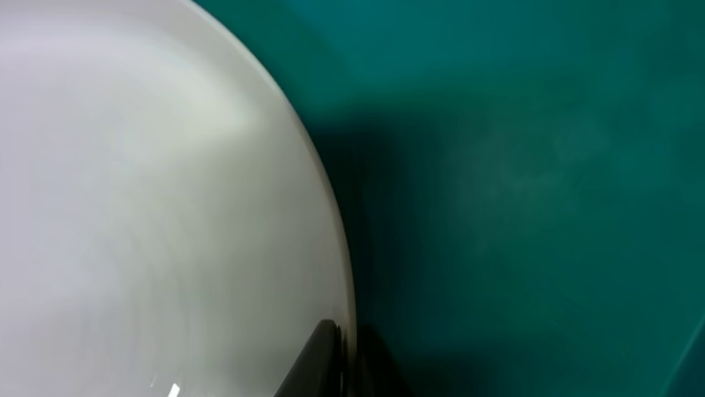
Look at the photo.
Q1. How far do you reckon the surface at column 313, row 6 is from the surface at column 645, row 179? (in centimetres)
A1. That's roughly 9.4 cm.

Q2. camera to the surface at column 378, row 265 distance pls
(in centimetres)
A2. 10.6 cm, roughly.

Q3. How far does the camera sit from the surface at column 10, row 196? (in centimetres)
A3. It's 11.2 cm away.

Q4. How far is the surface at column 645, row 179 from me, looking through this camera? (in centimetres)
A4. 10.0 cm, roughly.

